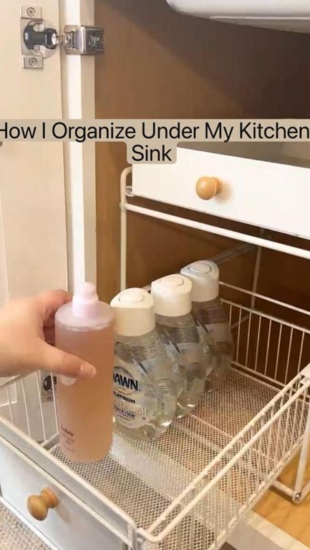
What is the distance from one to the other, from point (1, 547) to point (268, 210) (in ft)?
2.34

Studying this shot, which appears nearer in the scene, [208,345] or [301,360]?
[208,345]

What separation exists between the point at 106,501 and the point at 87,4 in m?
0.63

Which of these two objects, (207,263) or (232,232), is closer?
(232,232)

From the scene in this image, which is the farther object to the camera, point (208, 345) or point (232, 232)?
point (208, 345)

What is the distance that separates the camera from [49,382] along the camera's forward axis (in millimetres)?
883

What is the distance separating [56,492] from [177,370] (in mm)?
275

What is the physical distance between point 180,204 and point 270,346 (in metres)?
0.55

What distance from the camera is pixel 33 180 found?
790 millimetres

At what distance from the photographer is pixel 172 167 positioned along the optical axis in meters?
0.75

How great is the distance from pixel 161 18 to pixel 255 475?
70 centimetres

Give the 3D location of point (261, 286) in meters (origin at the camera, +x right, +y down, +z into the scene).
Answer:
(0.25, 0.03, 1.26)

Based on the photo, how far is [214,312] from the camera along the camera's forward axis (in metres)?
0.88

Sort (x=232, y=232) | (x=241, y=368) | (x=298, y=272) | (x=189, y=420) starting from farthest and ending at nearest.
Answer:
1. (x=298, y=272)
2. (x=241, y=368)
3. (x=189, y=420)
4. (x=232, y=232)

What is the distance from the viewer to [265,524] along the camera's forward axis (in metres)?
0.74

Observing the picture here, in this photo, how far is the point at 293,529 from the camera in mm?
736

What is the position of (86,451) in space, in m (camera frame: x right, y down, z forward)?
(-0.09, 0.22, 0.66)

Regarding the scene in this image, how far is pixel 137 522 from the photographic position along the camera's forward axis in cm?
65

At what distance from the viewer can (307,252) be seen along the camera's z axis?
2.08 feet

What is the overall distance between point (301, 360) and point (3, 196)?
0.71 meters

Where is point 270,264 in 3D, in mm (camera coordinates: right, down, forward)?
(276, -24, 1261)

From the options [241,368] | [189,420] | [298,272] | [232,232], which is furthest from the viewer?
[298,272]

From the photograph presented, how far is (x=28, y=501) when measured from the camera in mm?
583
